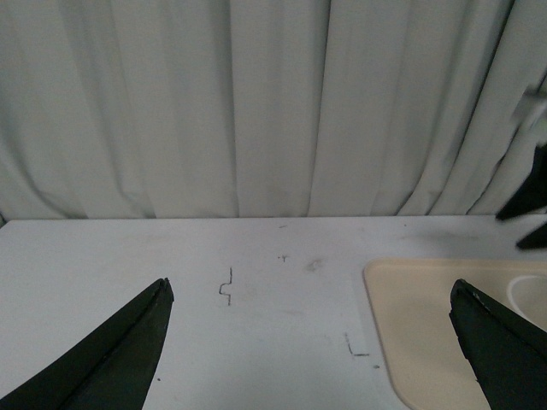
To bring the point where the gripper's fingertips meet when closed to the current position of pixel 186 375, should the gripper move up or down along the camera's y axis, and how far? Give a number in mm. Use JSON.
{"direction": "down", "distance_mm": 148}

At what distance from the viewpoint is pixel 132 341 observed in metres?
0.077

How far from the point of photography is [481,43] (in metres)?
0.427

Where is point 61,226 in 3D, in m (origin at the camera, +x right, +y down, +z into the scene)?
(-0.365, 0.029, 0.584)

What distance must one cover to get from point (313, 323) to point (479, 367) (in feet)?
1.097

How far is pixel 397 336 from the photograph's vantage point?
39.0 cm

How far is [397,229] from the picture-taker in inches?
23.22

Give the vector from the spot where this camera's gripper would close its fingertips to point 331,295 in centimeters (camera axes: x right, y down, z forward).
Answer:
(6.7, 9.2, 34.7)

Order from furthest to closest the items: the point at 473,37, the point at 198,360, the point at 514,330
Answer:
the point at 473,37 > the point at 198,360 > the point at 514,330

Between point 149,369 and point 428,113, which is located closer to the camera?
point 149,369

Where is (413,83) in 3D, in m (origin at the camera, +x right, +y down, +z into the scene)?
(0.192, -0.174, 0.466)

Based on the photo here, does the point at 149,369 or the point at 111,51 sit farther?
the point at 111,51

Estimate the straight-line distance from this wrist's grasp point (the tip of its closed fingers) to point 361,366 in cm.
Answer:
30.4

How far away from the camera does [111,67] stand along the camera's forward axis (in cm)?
44.2

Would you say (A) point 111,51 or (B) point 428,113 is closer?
(A) point 111,51

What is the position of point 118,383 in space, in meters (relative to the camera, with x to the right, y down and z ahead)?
(-0.033, 0.038, 0.073)

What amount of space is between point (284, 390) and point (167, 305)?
28.2cm

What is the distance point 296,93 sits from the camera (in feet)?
1.508

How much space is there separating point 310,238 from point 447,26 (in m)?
0.348

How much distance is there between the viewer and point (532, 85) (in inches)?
17.98

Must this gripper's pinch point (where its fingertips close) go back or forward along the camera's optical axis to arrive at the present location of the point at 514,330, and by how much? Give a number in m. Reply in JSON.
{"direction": "back", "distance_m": 0.025}

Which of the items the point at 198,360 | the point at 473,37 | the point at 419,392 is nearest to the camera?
the point at 419,392

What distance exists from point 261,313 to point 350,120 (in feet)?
0.955

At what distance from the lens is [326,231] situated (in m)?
0.580

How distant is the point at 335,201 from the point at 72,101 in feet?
1.369

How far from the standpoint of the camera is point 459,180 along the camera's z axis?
0.556 m

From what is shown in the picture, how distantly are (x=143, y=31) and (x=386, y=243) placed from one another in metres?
0.459
